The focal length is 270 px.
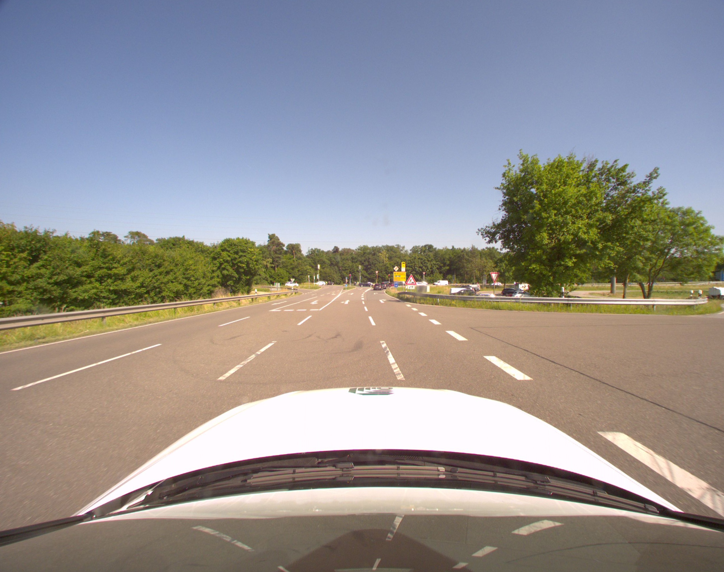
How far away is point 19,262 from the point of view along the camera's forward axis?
15195mm

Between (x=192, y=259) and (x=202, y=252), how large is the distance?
3004 cm

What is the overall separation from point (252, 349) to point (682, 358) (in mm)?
8941

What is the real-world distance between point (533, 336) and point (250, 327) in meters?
9.40

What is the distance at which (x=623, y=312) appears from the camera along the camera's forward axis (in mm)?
13807

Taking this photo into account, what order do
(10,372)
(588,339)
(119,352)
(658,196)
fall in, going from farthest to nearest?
1. (658,196)
2. (588,339)
3. (119,352)
4. (10,372)

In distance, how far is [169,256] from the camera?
28644 millimetres

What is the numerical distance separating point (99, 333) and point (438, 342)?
11.3 m

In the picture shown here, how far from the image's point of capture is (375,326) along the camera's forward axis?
9875 millimetres

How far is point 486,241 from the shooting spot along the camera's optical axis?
20.9 metres

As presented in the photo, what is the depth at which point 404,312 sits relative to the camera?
577 inches

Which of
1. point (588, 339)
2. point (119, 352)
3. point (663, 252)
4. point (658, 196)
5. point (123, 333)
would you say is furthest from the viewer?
point (663, 252)

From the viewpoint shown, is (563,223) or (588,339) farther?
(563,223)

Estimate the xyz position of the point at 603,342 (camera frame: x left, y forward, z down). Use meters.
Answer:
(-5.86, 6.71, 1.42)

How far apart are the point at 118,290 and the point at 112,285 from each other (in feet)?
1.69

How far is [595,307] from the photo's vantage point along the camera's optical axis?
14.5 metres

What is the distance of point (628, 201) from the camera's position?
625 inches

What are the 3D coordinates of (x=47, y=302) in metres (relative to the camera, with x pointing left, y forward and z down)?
(19.56, 16.56, 1.11)

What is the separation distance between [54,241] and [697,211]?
165 feet

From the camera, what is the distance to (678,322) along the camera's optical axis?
10270 millimetres

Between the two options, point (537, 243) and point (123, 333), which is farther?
point (537, 243)

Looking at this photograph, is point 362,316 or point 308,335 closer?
point 308,335

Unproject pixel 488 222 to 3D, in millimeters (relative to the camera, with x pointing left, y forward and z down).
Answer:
(-8117, 18117, -4103)
